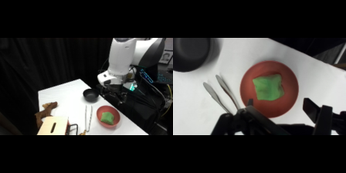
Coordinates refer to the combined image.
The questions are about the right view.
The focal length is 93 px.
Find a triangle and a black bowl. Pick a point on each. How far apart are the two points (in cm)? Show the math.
Triangle: pixel (268, 88), depth ≈ 29.6 cm
Black bowl: pixel (192, 54), depth ≈ 31.2 cm
Gap in the image plane ≈ 27.6 cm
Depth gap = 31.2 - 29.6 = 1.6 cm
Straight-line distance = sqrt(gap in the image plane^2 + depth gap^2) = sqrt(27.6^2 + 1.6^2) = 27.6 cm
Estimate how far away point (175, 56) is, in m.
0.298
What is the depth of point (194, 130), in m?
0.367
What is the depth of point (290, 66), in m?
0.320
